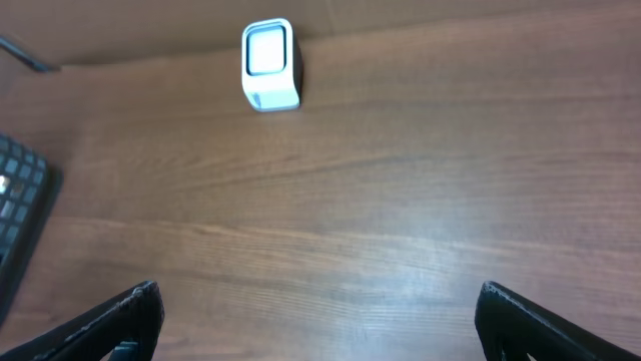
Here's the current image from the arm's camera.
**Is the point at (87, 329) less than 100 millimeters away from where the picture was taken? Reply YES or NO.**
YES

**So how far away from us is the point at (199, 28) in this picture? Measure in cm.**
65.6 centimeters

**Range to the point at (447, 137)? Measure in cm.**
46.8 centimeters

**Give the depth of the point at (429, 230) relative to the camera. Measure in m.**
0.424 meters

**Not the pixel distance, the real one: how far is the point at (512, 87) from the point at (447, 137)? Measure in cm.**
12.3 centimeters

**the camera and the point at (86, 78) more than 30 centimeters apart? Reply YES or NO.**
YES

